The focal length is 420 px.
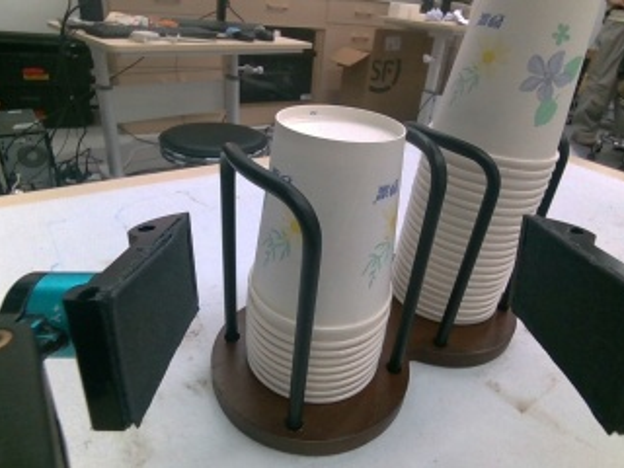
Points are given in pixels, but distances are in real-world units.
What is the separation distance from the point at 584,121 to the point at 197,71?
3.075 meters

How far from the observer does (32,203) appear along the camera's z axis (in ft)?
1.234

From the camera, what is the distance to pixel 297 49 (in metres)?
1.645

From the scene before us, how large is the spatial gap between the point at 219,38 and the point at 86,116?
132.2 centimetres

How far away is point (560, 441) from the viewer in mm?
211

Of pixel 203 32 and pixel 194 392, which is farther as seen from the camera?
pixel 203 32

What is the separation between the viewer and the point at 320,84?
2955 millimetres

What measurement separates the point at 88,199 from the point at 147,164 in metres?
1.811

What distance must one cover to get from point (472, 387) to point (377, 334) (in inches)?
3.05

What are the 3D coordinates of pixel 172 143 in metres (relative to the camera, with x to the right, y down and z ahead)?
(-0.387, -0.252, 1.178)

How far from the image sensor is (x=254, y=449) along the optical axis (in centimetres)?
19.5

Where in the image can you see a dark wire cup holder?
(312, 414)

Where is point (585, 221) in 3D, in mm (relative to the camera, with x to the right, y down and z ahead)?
(291, -13, 444)

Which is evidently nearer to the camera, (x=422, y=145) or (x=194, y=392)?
(x=422, y=145)

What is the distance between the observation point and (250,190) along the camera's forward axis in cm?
44.3

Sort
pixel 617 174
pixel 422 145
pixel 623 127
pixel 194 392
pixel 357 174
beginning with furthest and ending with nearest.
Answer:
pixel 623 127
pixel 617 174
pixel 194 392
pixel 422 145
pixel 357 174

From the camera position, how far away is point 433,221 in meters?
0.184

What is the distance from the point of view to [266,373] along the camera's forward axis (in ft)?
0.680
